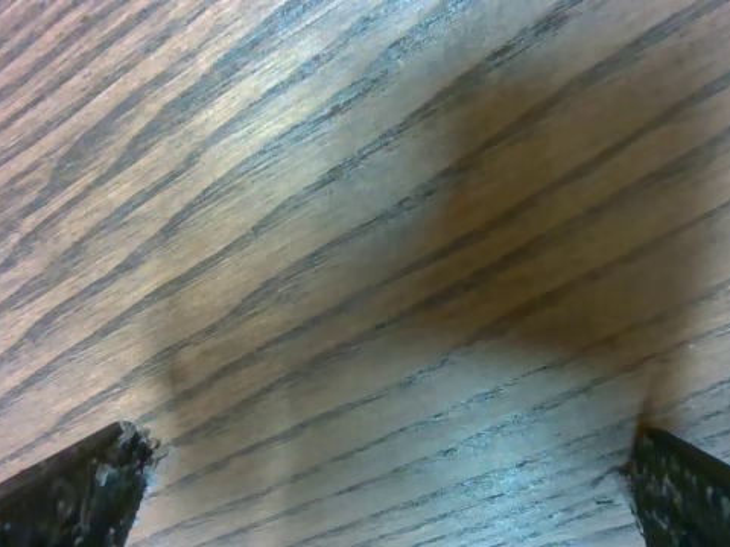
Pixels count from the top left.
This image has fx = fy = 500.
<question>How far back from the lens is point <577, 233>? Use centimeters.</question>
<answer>Approximately 8.5 cm</answer>
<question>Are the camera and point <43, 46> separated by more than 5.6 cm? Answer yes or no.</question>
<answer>Yes</answer>
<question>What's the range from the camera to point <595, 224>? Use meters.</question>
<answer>Approximately 0.084 m</answer>
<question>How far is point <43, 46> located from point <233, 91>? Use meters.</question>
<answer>Approximately 0.038 m</answer>
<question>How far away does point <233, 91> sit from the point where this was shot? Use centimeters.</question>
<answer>Approximately 9.1 cm</answer>
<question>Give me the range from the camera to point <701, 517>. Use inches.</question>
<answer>Approximately 2.9 in</answer>
